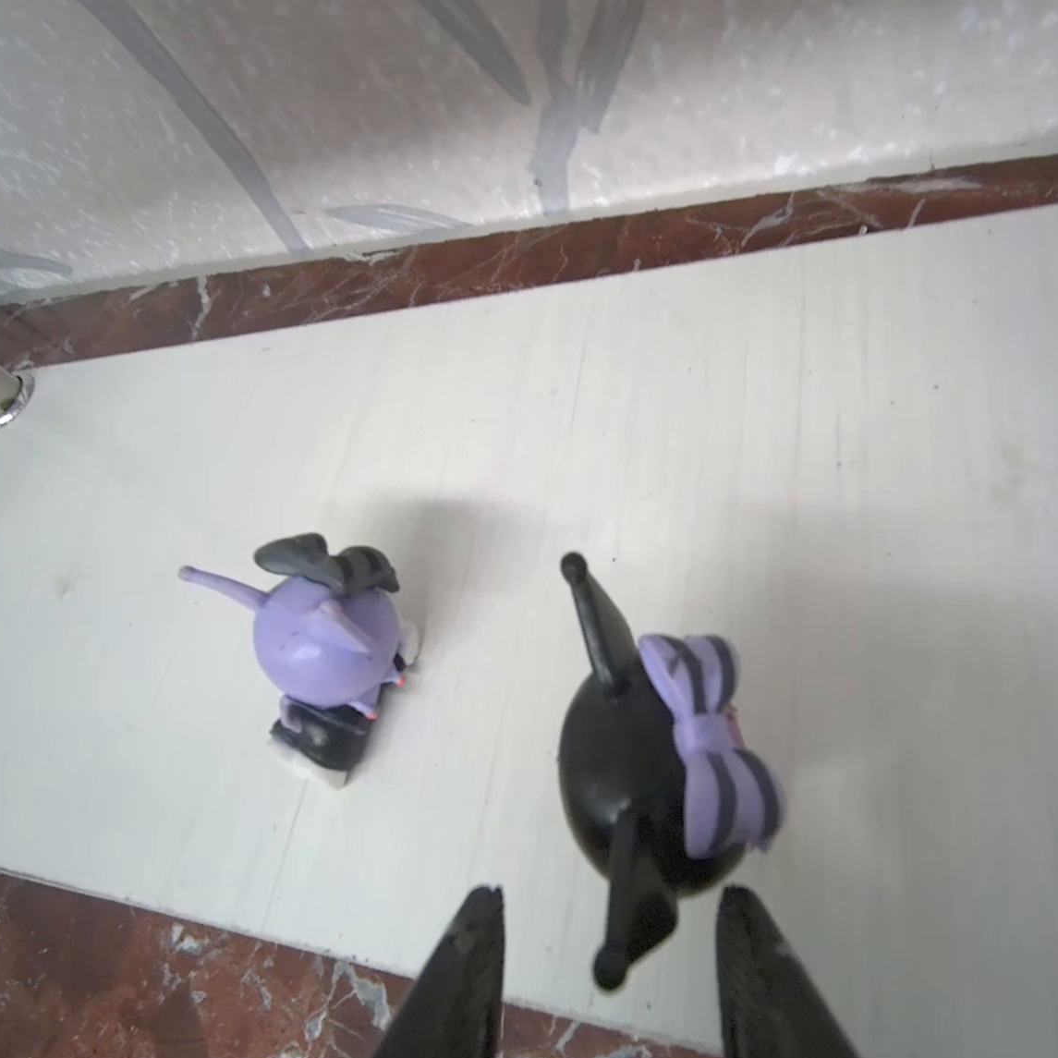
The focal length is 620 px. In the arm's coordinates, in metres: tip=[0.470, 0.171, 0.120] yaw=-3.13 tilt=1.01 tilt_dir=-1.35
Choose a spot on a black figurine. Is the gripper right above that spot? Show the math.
Black figurine: pixel (608, 759)
Going straight down, the gripper lands at: (670, 921)
Offset right in the picture: about 0.003 m
Offset up in the picture: about 0.019 m
Picture right, in the arm's axes = (cos(yaw), sin(yaw)) = (cos(-3.13), sin(-3.13)) = (-1.000, -0.012)
Picture up, in the arm's axes = (-sin(yaw), cos(yaw)) = (0.012, -1.000)
Move = offset right * picture right + offset up * picture up = 0.003 * (-1.000, -0.012) + 0.019 * (0.012, -1.000) = (-0.003, -0.019) m
Goal = tip + move = (0.470, 0.171) + (-0.003, -0.019) = (0.467, 0.152) m
Length of the move = sqrt((-0.003)^2 + (-0.019)^2) = 0.019 m
Lined up (within 0.02 m)? 0.019 < 0.02, so yes
